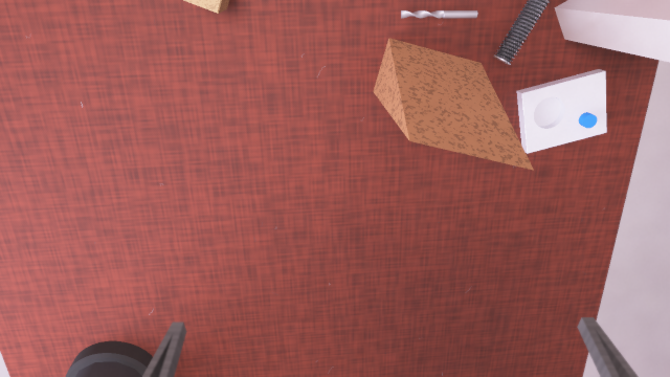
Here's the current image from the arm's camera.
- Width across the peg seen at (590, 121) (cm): 1.2cm
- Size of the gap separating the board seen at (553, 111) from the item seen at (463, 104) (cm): 4.0cm
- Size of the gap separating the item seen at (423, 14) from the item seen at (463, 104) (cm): 1.7cm
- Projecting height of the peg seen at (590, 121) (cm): 0.7cm
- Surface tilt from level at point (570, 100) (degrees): 1°
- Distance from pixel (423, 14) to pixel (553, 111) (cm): 14.7cm
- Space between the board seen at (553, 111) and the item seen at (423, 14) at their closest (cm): 7.4cm
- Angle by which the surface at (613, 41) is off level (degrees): 90°
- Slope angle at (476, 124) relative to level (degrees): 72°
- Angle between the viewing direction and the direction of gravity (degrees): 24°
